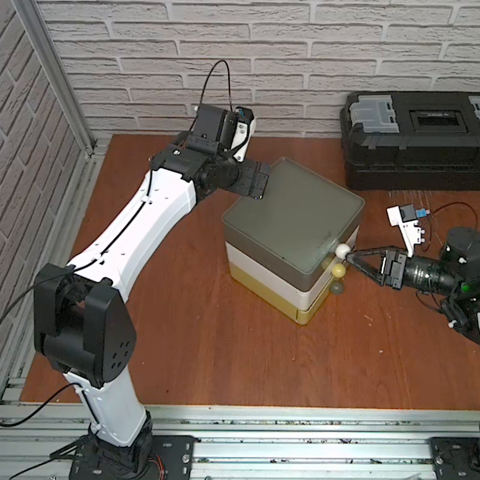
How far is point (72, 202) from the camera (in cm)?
116.2
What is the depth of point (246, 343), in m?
0.888
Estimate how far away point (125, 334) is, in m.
0.493
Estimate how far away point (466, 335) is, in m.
0.684
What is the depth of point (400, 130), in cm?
101.7
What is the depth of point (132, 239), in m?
0.512
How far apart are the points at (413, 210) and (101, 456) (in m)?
0.636
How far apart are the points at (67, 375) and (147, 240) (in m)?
0.184
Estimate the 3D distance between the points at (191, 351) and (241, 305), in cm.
13.4
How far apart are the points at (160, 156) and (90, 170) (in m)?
0.679
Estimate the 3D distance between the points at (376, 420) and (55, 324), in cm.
61.6
